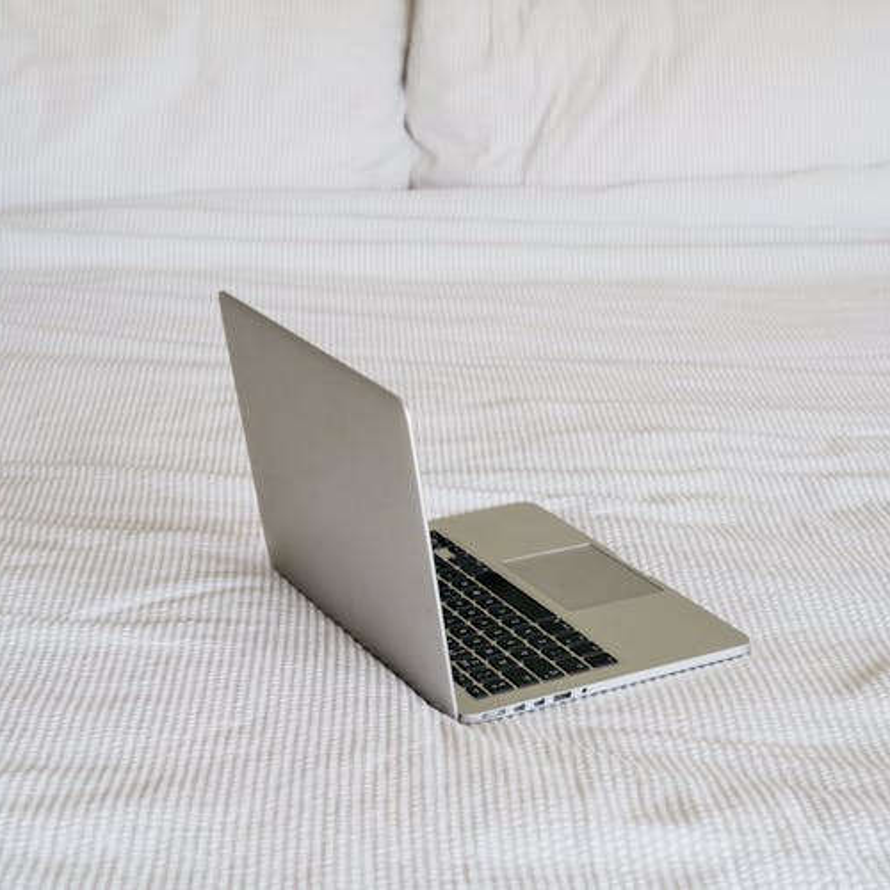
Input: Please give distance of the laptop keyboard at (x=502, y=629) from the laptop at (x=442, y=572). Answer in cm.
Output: 10.2 centimetres
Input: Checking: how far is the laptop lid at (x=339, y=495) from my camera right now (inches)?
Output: 67.6 inches
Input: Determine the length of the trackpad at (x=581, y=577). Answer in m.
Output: 0.113 metres
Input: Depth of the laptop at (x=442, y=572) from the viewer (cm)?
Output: 184.9 centimetres
